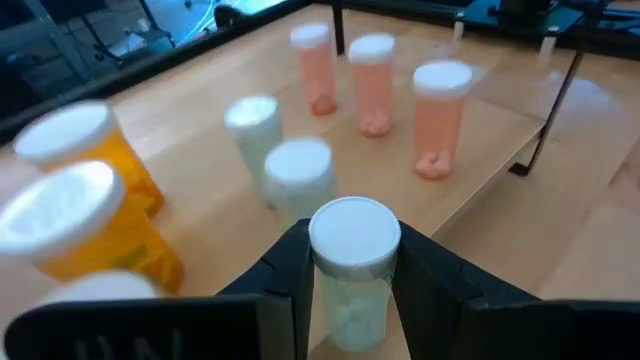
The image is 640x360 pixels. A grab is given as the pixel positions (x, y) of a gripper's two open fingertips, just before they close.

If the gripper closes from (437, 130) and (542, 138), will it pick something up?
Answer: No

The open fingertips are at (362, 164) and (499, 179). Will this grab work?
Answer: No

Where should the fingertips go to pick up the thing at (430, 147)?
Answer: [[391, 123], [485, 128]]

